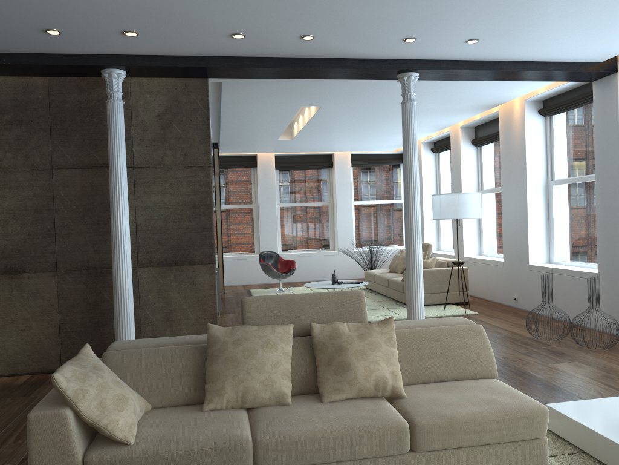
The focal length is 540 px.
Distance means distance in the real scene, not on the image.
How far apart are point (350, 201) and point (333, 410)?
10.1 metres

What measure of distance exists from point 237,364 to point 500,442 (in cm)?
145

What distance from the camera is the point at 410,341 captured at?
10.9ft

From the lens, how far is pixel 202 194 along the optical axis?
5.50 metres

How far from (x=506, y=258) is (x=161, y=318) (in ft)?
17.5

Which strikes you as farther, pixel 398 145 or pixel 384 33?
pixel 398 145

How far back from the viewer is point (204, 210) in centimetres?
551

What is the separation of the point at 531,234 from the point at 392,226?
574 centimetres

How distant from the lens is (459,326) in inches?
136

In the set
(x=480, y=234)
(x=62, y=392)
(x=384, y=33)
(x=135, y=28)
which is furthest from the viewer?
(x=480, y=234)

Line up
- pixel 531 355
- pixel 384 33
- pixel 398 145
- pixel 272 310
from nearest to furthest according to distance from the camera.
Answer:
pixel 272 310 < pixel 384 33 < pixel 531 355 < pixel 398 145

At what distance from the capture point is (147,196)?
5412 mm

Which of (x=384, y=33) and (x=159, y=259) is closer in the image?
(x=384, y=33)

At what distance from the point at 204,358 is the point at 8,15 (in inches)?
116

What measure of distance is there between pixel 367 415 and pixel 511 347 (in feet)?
11.2

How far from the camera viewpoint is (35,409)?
96.0 inches

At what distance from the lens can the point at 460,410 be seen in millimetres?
2799

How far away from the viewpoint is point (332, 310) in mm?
3342

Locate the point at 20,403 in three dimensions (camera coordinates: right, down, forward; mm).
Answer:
(-2365, 1396, 4383)

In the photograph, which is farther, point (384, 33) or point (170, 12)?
point (384, 33)

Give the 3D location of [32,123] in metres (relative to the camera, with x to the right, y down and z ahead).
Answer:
(-2.70, -1.06, 5.22)

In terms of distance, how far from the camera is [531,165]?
25.0 feet

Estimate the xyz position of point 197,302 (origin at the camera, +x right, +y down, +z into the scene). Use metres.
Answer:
(-1.15, 0.72, 5.51)
